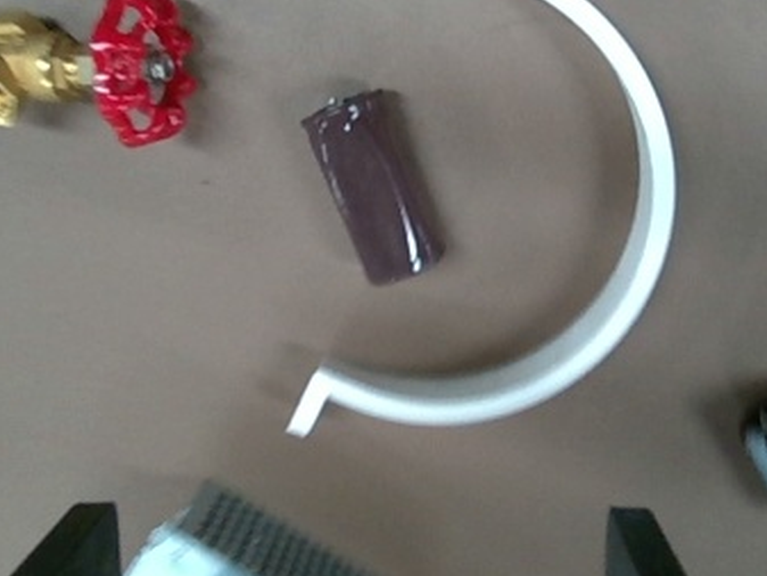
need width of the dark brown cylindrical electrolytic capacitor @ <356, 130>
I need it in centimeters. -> about 2.8 cm
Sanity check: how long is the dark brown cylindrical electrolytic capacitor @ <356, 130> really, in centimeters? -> about 6.4 cm
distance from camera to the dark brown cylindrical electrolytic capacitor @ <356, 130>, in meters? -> about 0.295 m
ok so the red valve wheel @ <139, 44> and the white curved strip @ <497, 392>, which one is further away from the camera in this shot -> the white curved strip
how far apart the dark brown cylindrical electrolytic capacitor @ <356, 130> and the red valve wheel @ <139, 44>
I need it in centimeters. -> about 7.3 cm
